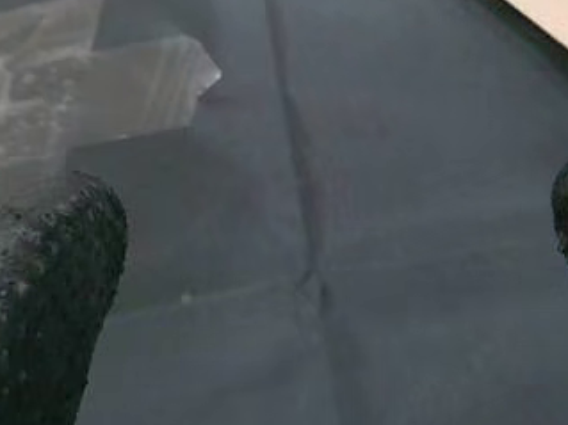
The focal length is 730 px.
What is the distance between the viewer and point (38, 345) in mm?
73

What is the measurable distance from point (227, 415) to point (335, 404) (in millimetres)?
26

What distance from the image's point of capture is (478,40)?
255mm

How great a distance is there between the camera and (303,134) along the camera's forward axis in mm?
239

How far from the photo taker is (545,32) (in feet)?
0.823

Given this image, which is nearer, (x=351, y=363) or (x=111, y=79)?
(x=351, y=363)

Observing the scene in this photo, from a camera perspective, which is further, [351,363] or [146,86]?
[146,86]

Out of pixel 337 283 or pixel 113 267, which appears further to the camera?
pixel 337 283

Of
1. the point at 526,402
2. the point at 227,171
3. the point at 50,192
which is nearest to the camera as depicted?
the point at 50,192

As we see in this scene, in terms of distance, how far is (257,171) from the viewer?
0.758 feet

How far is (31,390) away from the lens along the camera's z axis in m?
0.071

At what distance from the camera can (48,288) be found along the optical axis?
7.6 cm

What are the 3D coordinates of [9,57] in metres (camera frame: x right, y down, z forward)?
(-0.115, -0.065, 0.304)

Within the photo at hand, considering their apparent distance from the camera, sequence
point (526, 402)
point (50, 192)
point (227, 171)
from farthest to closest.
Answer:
point (227, 171), point (526, 402), point (50, 192)

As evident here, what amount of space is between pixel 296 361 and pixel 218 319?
0.082ft

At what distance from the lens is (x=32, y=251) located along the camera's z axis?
7.6 centimetres

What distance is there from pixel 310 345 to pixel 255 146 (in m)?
0.076

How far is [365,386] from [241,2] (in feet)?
0.586

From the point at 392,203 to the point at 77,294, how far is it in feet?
0.470

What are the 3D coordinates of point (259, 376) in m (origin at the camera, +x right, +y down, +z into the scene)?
(-0.006, 0.040, 0.186)

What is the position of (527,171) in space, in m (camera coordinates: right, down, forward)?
(0.071, -0.012, 0.212)

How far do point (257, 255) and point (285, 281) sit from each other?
0.042 feet

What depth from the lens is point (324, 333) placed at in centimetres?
19.0
